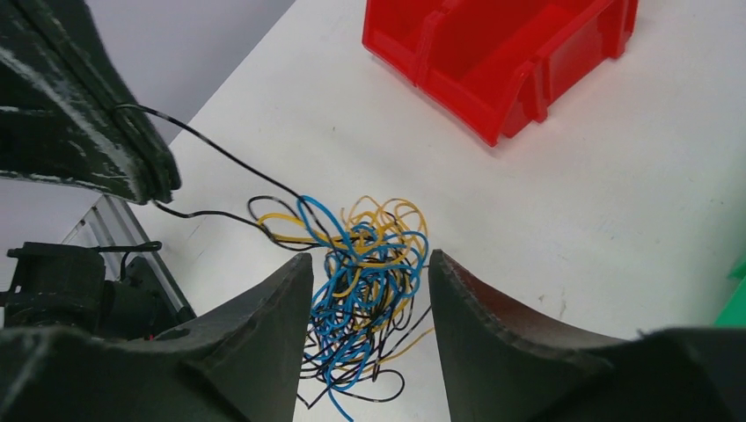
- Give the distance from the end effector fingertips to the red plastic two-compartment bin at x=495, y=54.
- 0.347 metres
